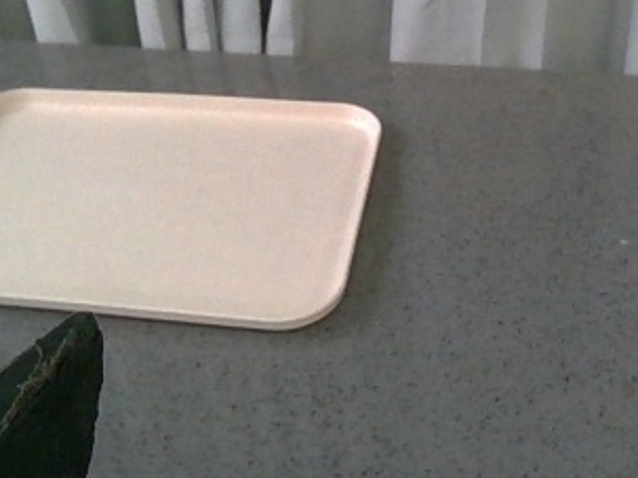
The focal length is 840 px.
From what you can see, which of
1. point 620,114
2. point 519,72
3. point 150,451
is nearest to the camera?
point 150,451

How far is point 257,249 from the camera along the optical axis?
1.639ft

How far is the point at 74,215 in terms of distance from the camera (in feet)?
1.760

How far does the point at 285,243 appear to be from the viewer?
0.502m

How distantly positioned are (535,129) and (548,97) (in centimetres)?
5.1

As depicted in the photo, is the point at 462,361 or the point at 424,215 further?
the point at 424,215

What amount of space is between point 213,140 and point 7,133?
0.502 feet

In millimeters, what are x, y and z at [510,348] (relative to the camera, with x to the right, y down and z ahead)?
(97, 55, 425)

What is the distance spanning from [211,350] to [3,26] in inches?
19.36

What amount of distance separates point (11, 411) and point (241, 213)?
0.448 metres

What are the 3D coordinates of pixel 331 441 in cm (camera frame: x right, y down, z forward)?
(0.6, 9.0, 38.9)

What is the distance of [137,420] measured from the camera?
405 millimetres

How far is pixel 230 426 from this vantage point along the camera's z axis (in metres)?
0.399

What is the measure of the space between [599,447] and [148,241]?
0.279 m

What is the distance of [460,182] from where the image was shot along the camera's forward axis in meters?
0.544

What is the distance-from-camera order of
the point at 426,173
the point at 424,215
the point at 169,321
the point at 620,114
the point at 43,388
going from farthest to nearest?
the point at 620,114 → the point at 426,173 → the point at 424,215 → the point at 169,321 → the point at 43,388

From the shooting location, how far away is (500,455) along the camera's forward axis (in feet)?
1.234

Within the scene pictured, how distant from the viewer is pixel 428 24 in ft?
2.130

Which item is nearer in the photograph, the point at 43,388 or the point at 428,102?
the point at 43,388

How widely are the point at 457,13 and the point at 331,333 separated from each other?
0.313m

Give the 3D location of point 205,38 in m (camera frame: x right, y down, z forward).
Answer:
(-0.097, -0.172, 0.716)

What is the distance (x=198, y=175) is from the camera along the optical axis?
565 millimetres

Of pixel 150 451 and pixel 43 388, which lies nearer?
pixel 43 388
